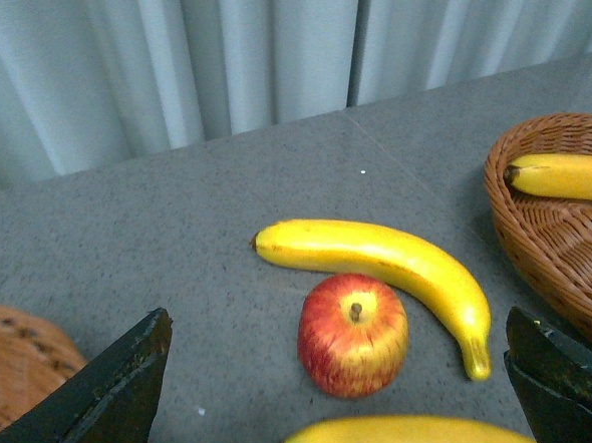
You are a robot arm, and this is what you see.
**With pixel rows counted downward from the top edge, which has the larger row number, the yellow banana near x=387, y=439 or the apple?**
the yellow banana

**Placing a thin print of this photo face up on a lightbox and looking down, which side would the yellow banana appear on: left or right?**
right

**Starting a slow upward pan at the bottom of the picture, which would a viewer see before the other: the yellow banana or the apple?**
the yellow banana

